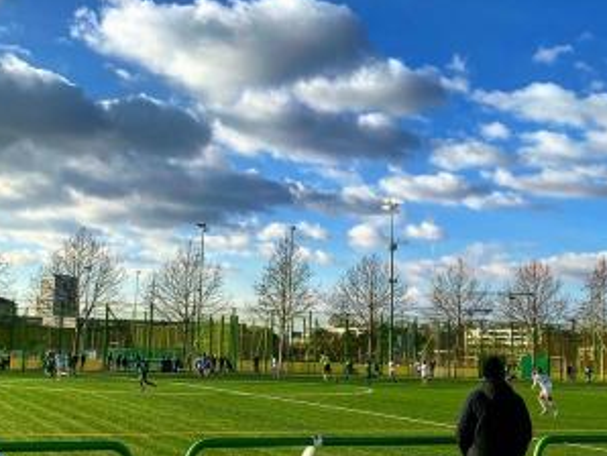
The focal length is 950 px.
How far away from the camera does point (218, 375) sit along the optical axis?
210 ft

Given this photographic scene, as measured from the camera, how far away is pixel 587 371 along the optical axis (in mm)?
75112

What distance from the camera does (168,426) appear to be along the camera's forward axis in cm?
2246

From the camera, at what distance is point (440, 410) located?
3105cm

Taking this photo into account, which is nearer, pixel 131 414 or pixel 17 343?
pixel 131 414

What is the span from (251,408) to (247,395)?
25.0 ft

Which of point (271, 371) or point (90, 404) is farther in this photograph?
point (271, 371)

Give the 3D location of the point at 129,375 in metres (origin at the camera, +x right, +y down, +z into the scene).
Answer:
(-10.78, 9.13, 58.73)

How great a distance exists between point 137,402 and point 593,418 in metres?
14.6

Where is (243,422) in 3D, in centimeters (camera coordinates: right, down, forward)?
(-154, 498, 2436)

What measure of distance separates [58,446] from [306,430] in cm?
1587

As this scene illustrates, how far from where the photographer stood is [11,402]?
2967cm

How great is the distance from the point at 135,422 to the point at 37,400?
29.2 ft

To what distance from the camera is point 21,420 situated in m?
23.2

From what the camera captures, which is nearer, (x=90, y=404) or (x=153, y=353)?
(x=90, y=404)

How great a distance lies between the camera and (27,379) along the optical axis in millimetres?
47822

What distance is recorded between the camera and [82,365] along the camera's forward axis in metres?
68.0

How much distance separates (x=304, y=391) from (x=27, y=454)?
2635cm

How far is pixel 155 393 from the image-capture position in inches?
1454

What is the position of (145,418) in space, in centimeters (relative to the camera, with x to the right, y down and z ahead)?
(-408, 492, 2459)

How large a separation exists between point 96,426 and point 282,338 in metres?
51.9
